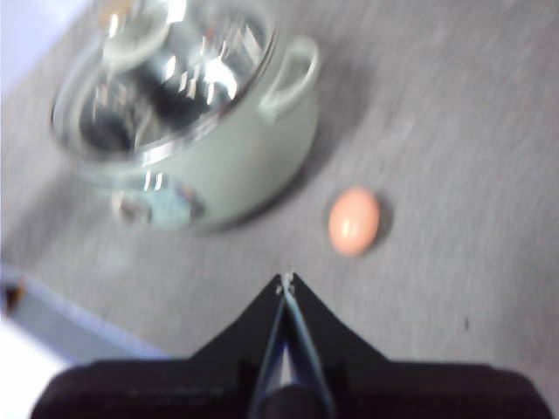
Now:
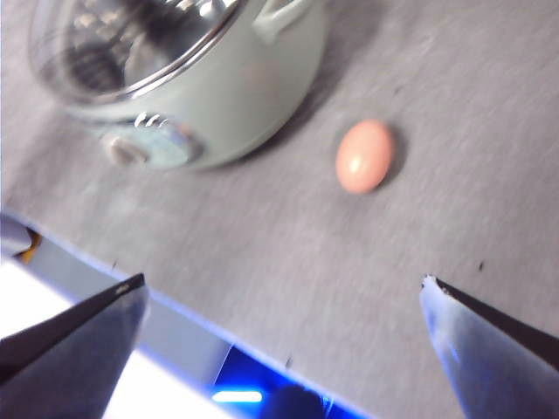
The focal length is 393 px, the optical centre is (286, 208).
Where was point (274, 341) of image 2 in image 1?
hidden
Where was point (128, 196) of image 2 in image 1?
[125, 254]
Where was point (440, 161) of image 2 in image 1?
[423, 228]
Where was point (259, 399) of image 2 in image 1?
out of view
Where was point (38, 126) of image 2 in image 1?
[42, 186]
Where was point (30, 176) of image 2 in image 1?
[26, 233]
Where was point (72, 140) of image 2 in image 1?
[75, 200]
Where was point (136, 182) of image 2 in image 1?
[134, 241]
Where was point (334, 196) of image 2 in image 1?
[327, 258]
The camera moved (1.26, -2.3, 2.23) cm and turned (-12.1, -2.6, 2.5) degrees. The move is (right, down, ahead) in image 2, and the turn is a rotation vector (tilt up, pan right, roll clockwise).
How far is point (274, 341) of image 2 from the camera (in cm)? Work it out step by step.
Same point in image 1: hidden, so can't triangulate
Depth ≈ 32.8 cm
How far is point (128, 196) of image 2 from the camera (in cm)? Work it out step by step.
Same point in image 1: (125, 254)
Lens distortion: small
Without the rotation = (125, 254) rotated by (12.1, 2.6, -2.5) degrees = (146, 177)
Parallax in y = 177 − 196 = -19 px
Pixels from centre = 177 − 208 = -31 px
Depth = (focal length × move down − pixels from centre × move ahead) ÷ parallax = (393 × (-2.3) − (-31) × 2.23) ÷ (-19) = (-903.9 − (-69.13)) ÷ (-19) = -834.77 ÷ (-19) = 43.9 cm
